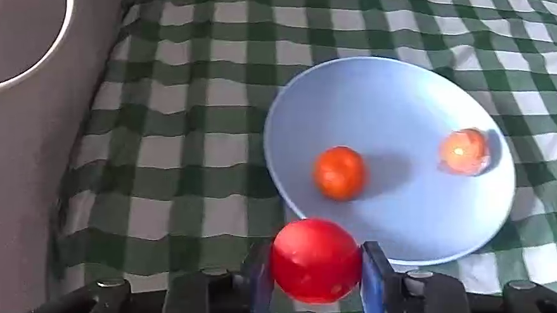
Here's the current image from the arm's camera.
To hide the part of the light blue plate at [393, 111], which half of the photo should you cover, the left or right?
right

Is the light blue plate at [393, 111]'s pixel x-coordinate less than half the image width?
no

